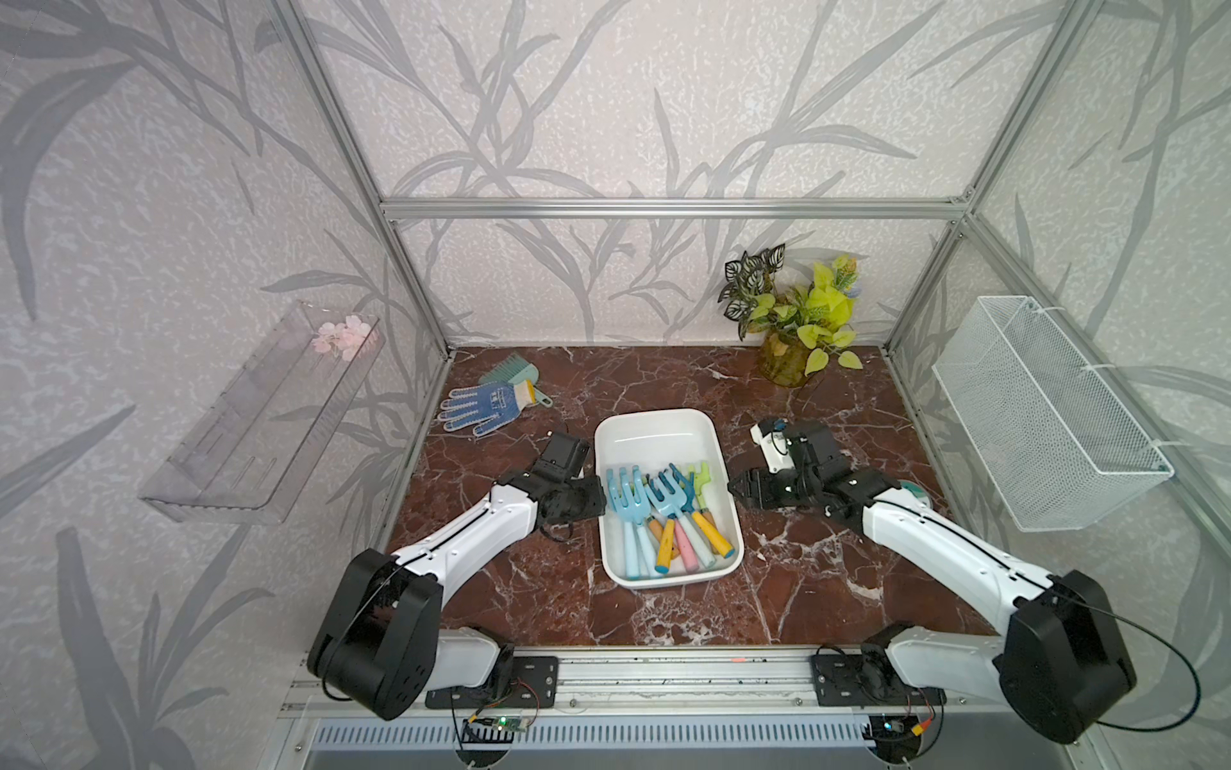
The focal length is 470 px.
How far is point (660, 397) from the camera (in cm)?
113.9
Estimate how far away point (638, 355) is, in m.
1.209
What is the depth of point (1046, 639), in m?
0.403
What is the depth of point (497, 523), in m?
0.546
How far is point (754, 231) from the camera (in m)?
1.031
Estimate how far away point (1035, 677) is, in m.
0.417
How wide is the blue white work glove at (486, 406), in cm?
12.1
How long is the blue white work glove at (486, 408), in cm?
22.8
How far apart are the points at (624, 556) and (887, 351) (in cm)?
87.8
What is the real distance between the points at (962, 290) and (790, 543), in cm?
65.9
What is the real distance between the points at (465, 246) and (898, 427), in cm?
105.5
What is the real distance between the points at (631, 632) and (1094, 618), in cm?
61.0
